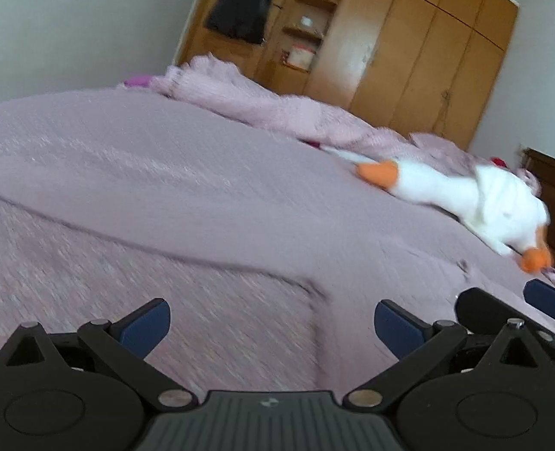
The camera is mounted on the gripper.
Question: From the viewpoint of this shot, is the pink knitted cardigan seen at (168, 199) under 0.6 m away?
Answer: yep

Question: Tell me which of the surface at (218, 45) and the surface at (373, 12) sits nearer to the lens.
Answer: the surface at (373, 12)

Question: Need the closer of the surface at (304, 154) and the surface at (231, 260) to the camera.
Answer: the surface at (231, 260)

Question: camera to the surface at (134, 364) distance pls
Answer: 0.07 m

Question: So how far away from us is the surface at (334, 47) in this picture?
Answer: 2.53 m

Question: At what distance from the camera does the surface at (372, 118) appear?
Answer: 2.77 m

